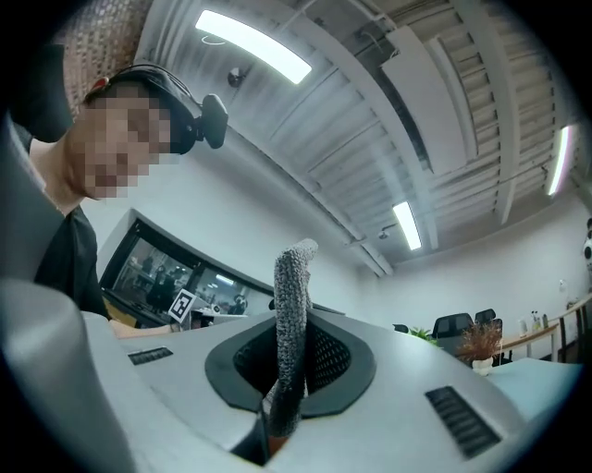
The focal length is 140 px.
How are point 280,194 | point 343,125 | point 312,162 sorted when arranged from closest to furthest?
point 343,125 → point 312,162 → point 280,194

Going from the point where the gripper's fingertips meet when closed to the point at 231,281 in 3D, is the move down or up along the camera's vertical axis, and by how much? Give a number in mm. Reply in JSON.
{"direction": "down", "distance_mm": 570}

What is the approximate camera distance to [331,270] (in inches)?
125.37

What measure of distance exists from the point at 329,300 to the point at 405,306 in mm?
1957

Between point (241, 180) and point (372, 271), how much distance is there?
4.110 meters

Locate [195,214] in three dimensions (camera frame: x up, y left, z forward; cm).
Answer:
(31.5, 141.7, 171.3)

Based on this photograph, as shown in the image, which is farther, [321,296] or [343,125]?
[321,296]

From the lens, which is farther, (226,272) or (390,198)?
(390,198)

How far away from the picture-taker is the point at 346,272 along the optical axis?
3.573 meters

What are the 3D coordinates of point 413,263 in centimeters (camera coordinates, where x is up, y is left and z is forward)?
(-70.3, -307.0, 301.7)

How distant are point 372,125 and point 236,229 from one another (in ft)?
8.359

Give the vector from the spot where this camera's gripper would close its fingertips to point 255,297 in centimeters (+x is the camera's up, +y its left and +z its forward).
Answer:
(-86.4, 60.0, 185.6)

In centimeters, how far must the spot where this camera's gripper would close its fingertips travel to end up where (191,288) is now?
197.0

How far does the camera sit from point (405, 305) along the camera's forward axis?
2690mm

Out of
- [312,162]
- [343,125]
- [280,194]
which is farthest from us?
[280,194]

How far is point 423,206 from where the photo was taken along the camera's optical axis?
1.914 m

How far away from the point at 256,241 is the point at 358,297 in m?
3.245

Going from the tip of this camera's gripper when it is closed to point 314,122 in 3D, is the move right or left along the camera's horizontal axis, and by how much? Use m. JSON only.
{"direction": "right", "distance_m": 0.281}

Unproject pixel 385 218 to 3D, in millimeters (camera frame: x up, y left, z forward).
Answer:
(417, -1991, 2806)

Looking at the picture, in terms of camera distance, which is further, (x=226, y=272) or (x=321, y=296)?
(x=321, y=296)

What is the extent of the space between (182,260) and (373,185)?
3.234m

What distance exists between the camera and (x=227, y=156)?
7.506 ft

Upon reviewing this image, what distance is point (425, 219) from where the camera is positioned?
217.8cm

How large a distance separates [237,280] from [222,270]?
0.847 ft

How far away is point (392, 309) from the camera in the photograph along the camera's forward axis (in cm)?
287.7

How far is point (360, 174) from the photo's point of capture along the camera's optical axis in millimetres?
2198

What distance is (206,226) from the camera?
1.775 metres
